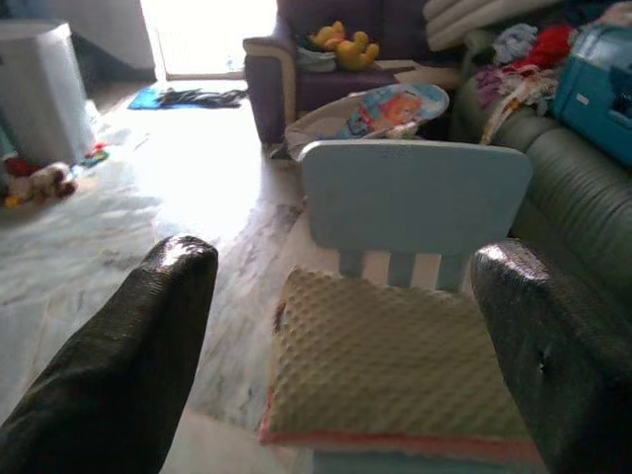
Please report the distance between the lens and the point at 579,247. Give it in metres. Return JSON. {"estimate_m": 1.030}
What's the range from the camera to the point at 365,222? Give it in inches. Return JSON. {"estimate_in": 26.5}
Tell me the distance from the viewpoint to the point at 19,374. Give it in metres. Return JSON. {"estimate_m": 1.007}
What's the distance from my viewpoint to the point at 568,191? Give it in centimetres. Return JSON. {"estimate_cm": 106.8}
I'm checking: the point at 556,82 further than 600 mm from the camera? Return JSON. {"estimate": true}
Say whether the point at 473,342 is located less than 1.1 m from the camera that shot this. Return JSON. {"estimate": true}
